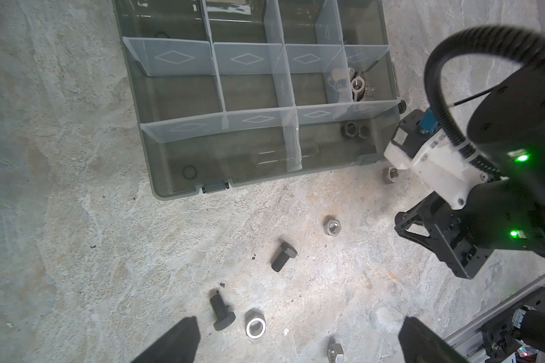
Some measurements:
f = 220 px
Operator: I need to know whether the silver nut is less than 14 centimetres from the hand's fingertips. Return a boolean.
Robot: False
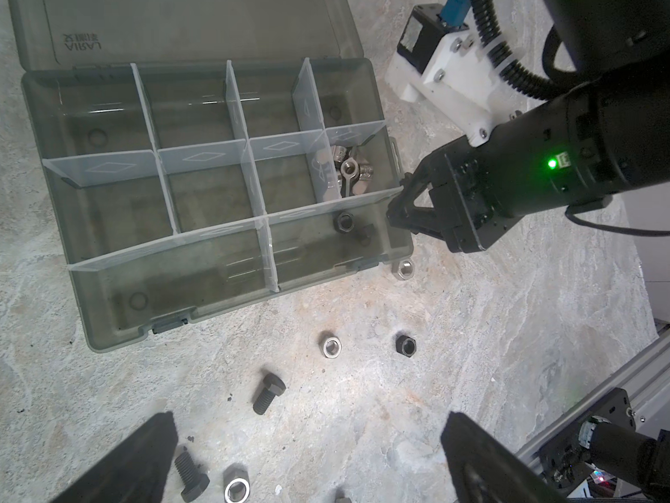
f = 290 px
Operator: I need to know whether the black nut at pixel [344, 221] is less than 20 centimetres from the hand's fingertips. Return a boolean.
Robot: False
